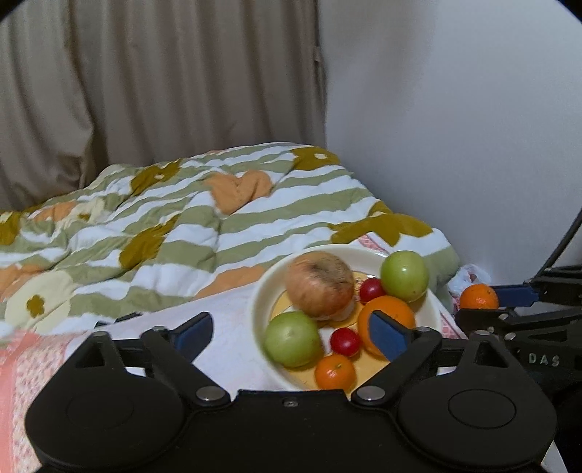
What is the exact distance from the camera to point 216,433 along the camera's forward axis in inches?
1.88

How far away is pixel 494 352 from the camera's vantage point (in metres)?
0.07

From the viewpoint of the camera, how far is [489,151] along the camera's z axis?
0.51 meters

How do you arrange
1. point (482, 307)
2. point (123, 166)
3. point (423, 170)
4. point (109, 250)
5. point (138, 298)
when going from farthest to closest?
point (123, 166), point (423, 170), point (109, 250), point (138, 298), point (482, 307)

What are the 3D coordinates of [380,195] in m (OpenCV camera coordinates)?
(0.356, -0.233, 1.029)

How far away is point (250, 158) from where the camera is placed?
1062mm

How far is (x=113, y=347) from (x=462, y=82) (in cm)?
81.4

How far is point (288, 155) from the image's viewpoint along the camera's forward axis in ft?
3.31

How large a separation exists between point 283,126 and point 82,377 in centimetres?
146.4

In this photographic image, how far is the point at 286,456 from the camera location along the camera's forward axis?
1.67 inches

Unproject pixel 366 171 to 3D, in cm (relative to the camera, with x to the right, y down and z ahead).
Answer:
(31.4, -34.5, 106.0)

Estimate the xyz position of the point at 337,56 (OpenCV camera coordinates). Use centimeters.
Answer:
(19.7, -85.2, 92.7)

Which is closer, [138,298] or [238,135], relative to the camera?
[138,298]

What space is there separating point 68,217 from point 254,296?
2.966ft

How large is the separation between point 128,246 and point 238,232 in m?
0.32

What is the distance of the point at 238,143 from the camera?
1.30 m

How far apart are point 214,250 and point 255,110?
2.957 feet

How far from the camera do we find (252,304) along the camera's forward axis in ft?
0.88

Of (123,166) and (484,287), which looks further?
(123,166)

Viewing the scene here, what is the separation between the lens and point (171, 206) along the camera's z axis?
78.8 cm

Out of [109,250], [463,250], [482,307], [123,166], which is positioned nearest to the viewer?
[482,307]

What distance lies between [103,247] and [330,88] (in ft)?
3.67

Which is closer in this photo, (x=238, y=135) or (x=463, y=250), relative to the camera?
(x=463, y=250)
